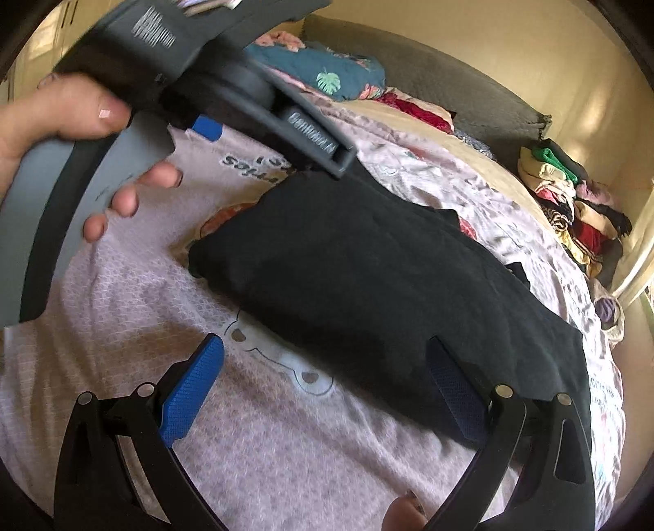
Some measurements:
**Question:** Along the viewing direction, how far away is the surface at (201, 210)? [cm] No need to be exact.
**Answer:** Its depth is about 20cm.

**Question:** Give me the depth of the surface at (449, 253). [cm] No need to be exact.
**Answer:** It's 22cm away.

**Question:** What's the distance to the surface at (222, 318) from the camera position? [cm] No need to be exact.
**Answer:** The depth is 14cm.

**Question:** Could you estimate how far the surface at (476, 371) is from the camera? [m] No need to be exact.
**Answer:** About 0.07m from the camera.

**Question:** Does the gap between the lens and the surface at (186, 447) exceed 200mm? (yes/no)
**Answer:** No.

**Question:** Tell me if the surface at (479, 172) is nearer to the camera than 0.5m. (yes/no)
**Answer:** No.

